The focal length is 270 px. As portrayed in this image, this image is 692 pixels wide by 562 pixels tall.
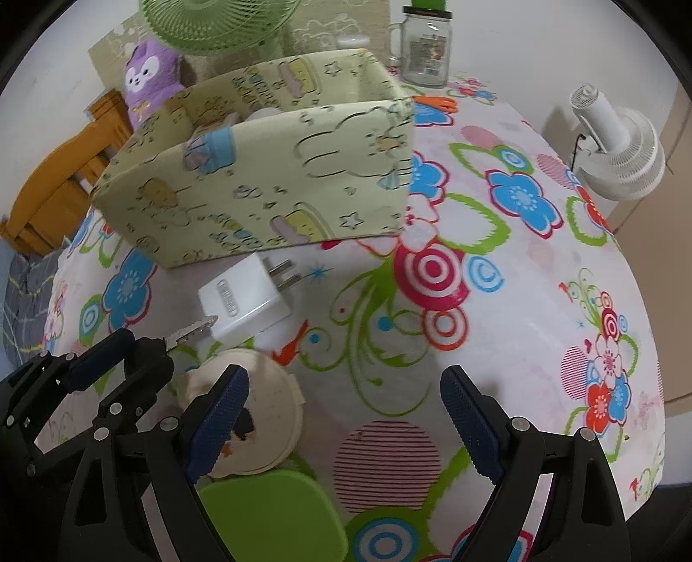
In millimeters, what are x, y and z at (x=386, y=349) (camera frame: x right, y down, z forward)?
(24, 30, 148)

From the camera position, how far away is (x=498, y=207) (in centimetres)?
18.6

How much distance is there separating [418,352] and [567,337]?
0.372 feet

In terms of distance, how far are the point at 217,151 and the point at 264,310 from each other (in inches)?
3.41

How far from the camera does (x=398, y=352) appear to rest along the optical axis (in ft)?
0.48

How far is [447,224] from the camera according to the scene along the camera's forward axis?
18.1 cm

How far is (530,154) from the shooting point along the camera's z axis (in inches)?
8.69

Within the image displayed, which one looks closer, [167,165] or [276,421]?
[167,165]

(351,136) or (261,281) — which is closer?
(351,136)

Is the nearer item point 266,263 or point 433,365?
point 433,365

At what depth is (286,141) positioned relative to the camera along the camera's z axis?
0.333ft

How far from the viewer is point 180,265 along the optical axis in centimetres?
18.8

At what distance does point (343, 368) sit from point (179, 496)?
11.1 centimetres

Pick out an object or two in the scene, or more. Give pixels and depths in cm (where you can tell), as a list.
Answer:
- green lid (273, 515): 10.5 cm
- white fan (623, 151)
- glass jar (426, 52)
- round cream lid (259, 414): 12.8 cm

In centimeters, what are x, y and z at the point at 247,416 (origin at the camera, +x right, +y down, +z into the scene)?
(-5.3, 6.6, 12.8)

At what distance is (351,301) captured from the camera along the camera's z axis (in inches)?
6.39

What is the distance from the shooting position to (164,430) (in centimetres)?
6.3

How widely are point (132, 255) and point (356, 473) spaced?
0.885 ft
